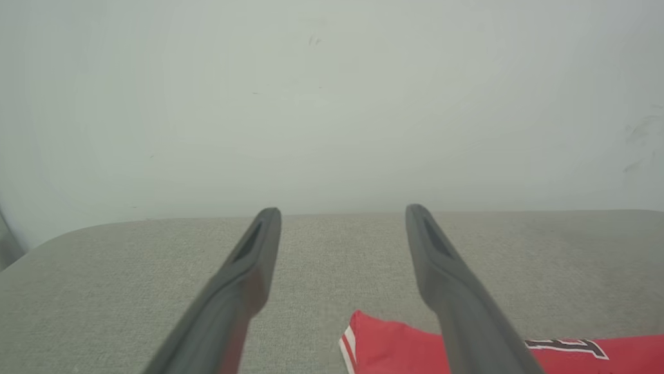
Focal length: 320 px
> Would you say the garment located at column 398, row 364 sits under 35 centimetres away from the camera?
yes
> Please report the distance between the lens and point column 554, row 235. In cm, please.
Depth: 42.7 centimetres.
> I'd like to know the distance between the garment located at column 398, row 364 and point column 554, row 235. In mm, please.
They're about 329 millimetres apart.
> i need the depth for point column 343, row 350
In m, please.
Depth: 0.268 metres.
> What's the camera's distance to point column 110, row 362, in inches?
Estimated at 10.5 inches.
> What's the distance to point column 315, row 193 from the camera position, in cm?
Its depth is about 67.7 centimetres.
